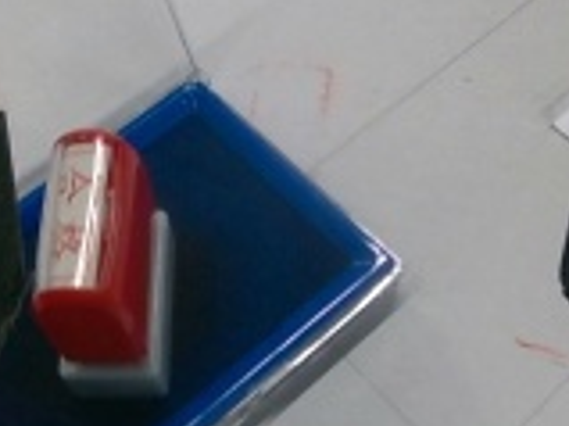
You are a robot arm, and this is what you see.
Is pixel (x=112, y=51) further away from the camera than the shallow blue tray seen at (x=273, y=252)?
yes
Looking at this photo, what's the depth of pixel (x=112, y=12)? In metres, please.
0.241 m
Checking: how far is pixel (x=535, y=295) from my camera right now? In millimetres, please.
218 mm
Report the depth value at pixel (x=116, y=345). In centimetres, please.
16.3 cm
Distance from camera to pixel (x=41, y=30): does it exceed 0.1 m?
yes
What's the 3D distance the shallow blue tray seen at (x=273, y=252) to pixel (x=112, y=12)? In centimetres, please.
9.5 cm
